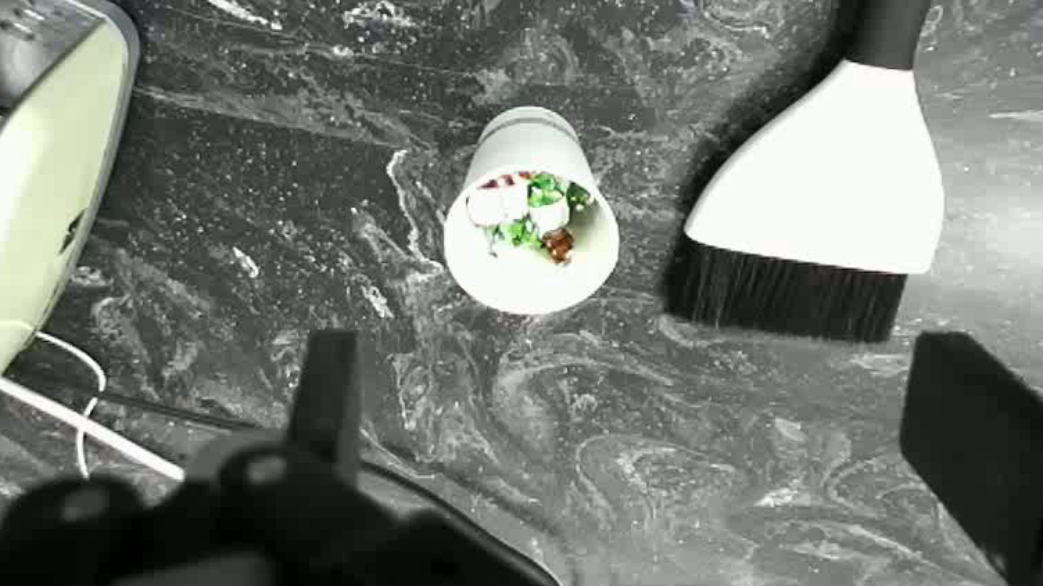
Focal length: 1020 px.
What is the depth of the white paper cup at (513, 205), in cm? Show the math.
True size ≈ 10.7 cm
Opposite edges: (481, 135), (562, 308)
Apparent size = √((562 − 481)² + (308 − 135)²) = 191 px
Depth = focal length × true size / apparent size = 1020 × 10.7 / 191 = 57.1 cm
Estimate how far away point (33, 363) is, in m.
0.711
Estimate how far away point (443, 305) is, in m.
0.671
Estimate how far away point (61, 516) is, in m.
0.104
